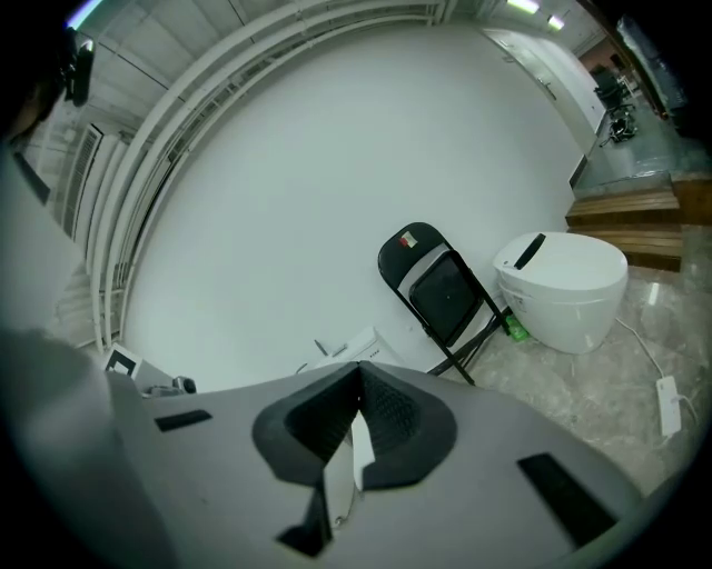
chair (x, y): x=442, y=292
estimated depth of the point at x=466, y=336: 102.1 centimeters.
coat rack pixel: Can't see any coat rack.
